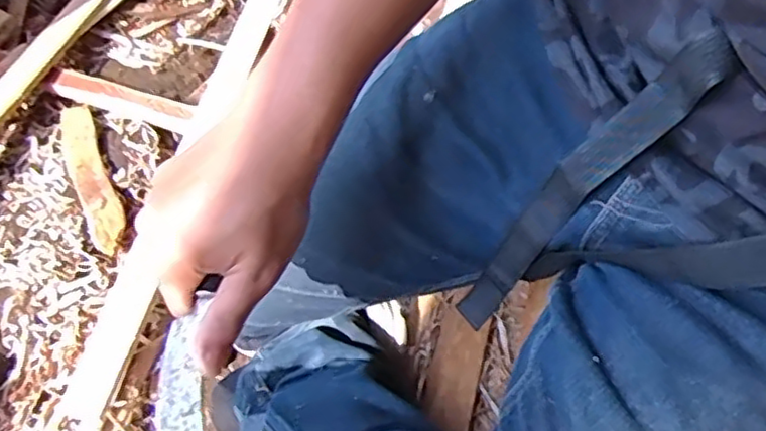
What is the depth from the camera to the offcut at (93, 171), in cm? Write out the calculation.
Edges: (64, 107), (115, 254)
True size parallel to the image plane ≈ 24.0 cm
Apparent size = sqrt((115 - 64)^2 + (254 - 107)^2) = 156 px
Focal length ≈ 680 px
Distance from the camera = focal length * true size / apparent size = 680 * 24.0 / 156 = 104.6 cm
